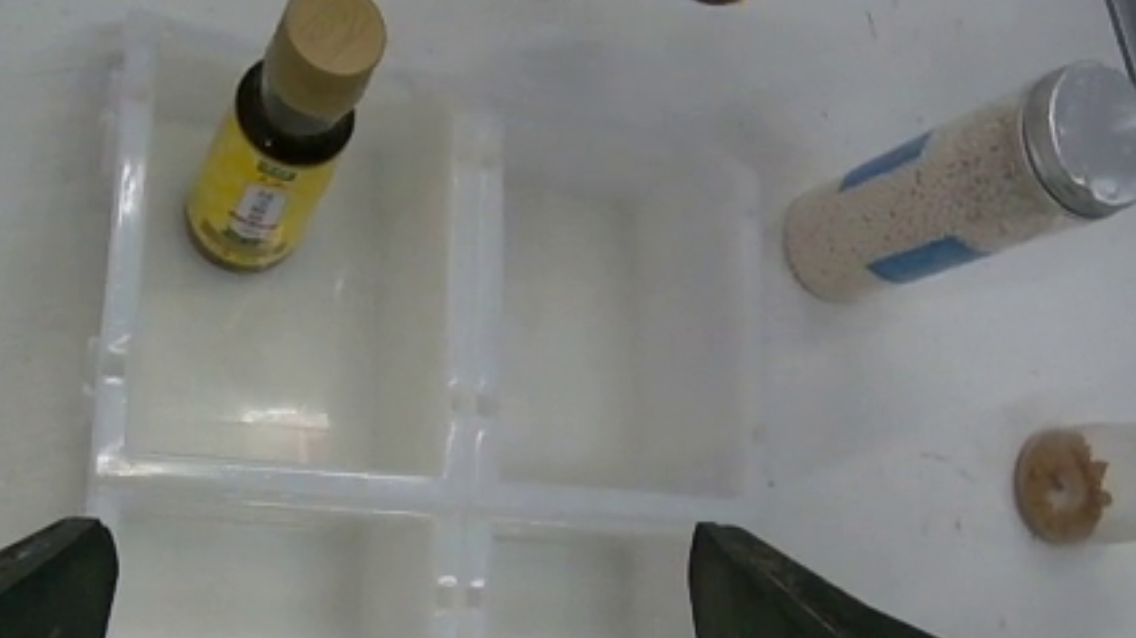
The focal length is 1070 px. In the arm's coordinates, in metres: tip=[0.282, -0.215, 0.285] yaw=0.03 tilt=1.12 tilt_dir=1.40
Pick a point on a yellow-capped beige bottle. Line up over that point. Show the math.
Yellow-capped beige bottle: pixel (282, 136)
Going straight down, the gripper lands at: (149, 594)
Error right in the picture ~ 0.016 m
Error up in the picture ~ 0.132 m
Picture right, in the arm's axes = (cos(yaw), sin(yaw)) = (cos(0.03), sin(0.03)) = (1.000, 0.030)
Picture up, in the arm's axes = (-sin(yaw), cos(yaw)) = (-0.030, 1.000)
Move = error right * picture right + error up * picture up = 0.016 * (1.000, 0.030) + 0.132 * (-0.030, 1.000) = (0.012, 0.132) m
Goal = tip + move = (0.282, -0.215) + (0.012, 0.132) = (0.294, -0.083) m
Distance to move = sqrt(0.012**2 + 0.132**2) = 0.133 m
Already lined up (within 0.02 m)? 0.133 >= 0.02, so no
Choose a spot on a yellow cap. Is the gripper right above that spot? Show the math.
Yellow cap: pixel (325, 50)
Going straight down, the gripper lands at: (149, 594)
Error right in the picture ~ 0.016 m
Error up in the picture ~ 0.137 m
Picture right, in the arm's axes = (cos(yaw), sin(yaw)) = (cos(0.03), sin(0.03)) = (1.000, 0.030)
Picture up, in the arm's axes = (-sin(yaw), cos(yaw)) = (-0.030, 1.000)
Move = error right * picture right + error up * picture up = 0.016 * (1.000, 0.030) + 0.137 * (-0.030, 1.000) = (0.012, 0.137) m
Goal = tip + move = (0.282, -0.215) + (0.012, 0.137) = (0.294, -0.078) m
Distance to move = sqrt(0.012**2 + 0.137**2) = 0.138 m
Lined up (within 0.02 m)? 0.138 >= 0.02, so no
